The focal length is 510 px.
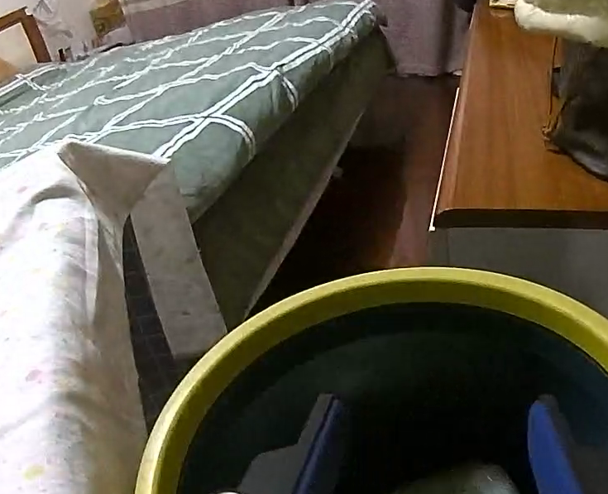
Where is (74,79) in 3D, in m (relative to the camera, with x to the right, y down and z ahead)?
(-1.104, -0.767, 2.103)

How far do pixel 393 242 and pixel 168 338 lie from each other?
1170 millimetres

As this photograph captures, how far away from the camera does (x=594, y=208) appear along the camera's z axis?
1.597ft

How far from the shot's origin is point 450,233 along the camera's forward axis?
550mm

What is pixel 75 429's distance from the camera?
0.188 m

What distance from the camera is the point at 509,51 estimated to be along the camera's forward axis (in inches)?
41.04

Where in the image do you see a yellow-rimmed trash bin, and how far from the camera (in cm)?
(241, 360), 25.8 cm

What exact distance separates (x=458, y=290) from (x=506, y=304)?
27mm

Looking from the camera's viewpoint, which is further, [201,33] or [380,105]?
[380,105]

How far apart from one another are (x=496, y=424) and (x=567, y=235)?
1.054 ft

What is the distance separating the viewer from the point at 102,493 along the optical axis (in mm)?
175

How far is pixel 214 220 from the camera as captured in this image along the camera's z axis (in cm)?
94.1

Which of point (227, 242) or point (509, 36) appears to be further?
point (509, 36)

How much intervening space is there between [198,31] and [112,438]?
2.234 m

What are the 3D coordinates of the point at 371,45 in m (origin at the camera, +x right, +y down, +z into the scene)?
(0.228, -0.775, 1.844)

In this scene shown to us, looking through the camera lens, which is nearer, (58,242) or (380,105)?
(58,242)

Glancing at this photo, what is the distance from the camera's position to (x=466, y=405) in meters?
0.270

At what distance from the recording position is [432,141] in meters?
2.152
